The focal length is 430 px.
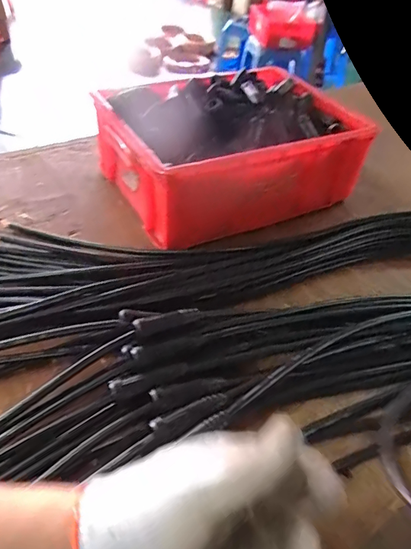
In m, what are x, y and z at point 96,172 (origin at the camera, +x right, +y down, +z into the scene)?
(-0.198, -0.184, 0.778)

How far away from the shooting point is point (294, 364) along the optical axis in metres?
0.467

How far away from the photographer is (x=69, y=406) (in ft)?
1.400

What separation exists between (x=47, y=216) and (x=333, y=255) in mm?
450

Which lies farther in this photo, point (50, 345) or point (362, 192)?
point (362, 192)

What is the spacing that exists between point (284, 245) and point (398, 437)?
0.284 m

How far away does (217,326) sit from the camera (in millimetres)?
490

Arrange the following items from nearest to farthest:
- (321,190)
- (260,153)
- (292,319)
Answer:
(292,319) → (260,153) → (321,190)

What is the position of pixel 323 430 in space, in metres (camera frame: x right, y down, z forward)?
(0.121, 0.160, 0.441)

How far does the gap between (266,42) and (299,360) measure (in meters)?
2.609

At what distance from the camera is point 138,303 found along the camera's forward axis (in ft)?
1.708

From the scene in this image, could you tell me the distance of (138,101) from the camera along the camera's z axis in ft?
2.289

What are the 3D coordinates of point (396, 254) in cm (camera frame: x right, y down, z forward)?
(28.7, -3.1, 64.3)

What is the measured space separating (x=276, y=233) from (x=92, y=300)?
0.291m

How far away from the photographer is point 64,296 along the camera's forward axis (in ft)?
1.701

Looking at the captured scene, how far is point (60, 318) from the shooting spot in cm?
51.1

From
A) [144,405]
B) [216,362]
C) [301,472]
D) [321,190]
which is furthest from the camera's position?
[321,190]

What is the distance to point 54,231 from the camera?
66.3 cm

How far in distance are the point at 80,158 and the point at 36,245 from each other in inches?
10.79

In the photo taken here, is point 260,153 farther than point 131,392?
Yes

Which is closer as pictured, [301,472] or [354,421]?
[301,472]

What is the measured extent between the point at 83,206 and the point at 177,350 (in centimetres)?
36.5

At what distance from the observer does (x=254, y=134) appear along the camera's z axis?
0.717 m
